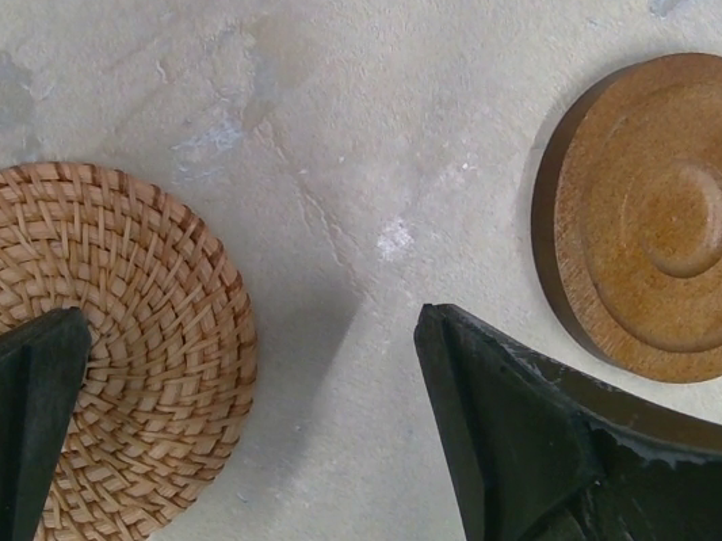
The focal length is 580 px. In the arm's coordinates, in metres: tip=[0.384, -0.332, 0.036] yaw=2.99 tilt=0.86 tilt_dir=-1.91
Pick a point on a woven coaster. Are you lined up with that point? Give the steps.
Woven coaster: at (46, 236)
Going straight down, the gripper lands at: (244, 310)
Error right in the image ≈ -0.053 m
Error up in the image ≈ 0.020 m
Image right, in the arm's axes = (cos(yaw), sin(yaw)) = (cos(2.99), sin(2.99)) = (-0.989, 0.151)
Image up, in the arm's axes = (-sin(yaw), cos(yaw)) = (-0.151, -0.989)
Move = error right * image right + error up * image up = -0.053 * (-0.989, 0.151) + 0.020 * (-0.151, -0.989) = (0.049, -0.028) m
Goal = tip + move = (0.384, -0.332) + (0.049, -0.028) = (0.433, -0.360) m
Distance to move = sqrt(0.049^2 + (-0.028)^2) = 0.056 m
Lined up (within 0.02 m)? 0.056 >= 0.02, so no
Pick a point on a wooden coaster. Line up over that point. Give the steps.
Wooden coaster: at (676, 195)
Going straight down, the gripper lands at: (244, 310)
Error right in the image ≈ 0.147 m
Error up in the image ≈ 0.035 m
Image right, in the arm's axes = (cos(yaw), sin(yaw)) = (cos(2.99), sin(2.99)) = (-0.989, 0.151)
Image up, in the arm's axes = (-sin(yaw), cos(yaw)) = (-0.151, -0.989)
Move = error right * image right + error up * image up = 0.147 * (-0.989, 0.151) + 0.035 * (-0.151, -0.989) = (-0.151, -0.012) m
Goal = tip + move = (0.384, -0.332) + (-0.151, -0.012) = (0.233, -0.344) m
Distance to move = sqrt((-0.151)^2 + (-0.012)^2) = 0.151 m
Lined up before moving (within 0.02 m)? 0.151 >= 0.02, so no
